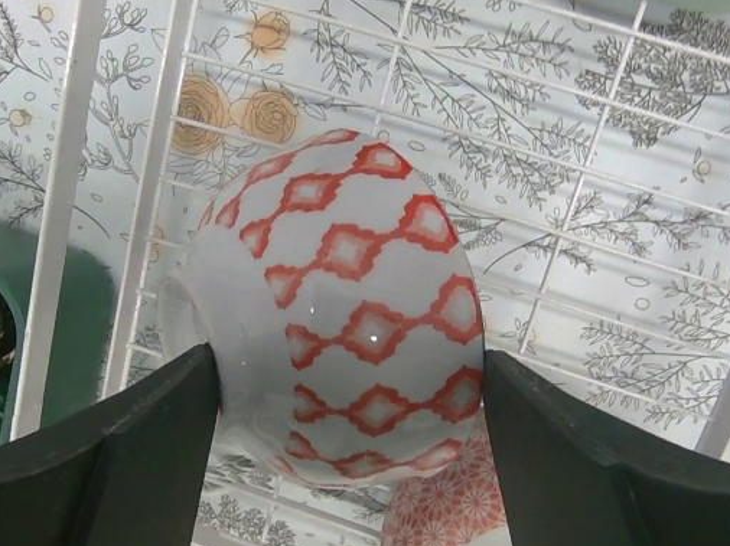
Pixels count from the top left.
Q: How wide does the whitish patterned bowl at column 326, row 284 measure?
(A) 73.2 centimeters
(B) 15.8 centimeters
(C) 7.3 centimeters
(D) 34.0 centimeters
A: (C) 7.3 centimeters
